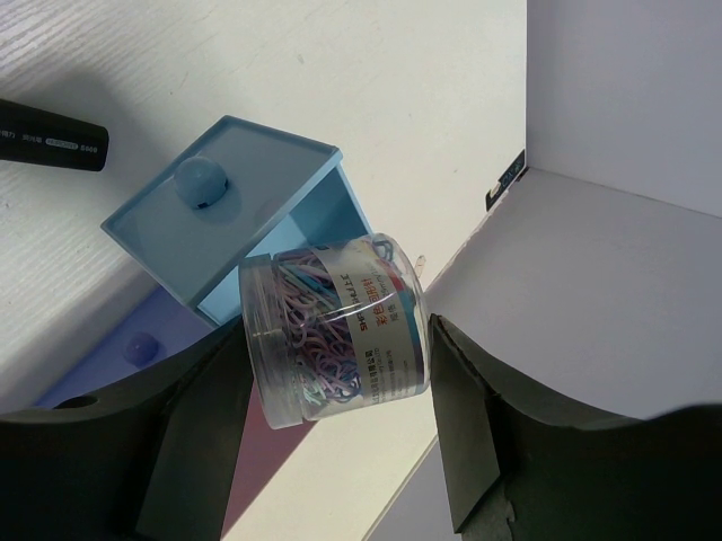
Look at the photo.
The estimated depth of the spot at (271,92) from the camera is 30 cm.
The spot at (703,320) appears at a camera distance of 51 cm.
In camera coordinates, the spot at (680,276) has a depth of 55 cm.
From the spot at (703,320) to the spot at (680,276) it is 7 cm.
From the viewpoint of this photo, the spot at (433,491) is 48 cm away.
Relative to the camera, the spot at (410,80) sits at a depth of 41 cm.
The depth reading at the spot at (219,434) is 11 cm.
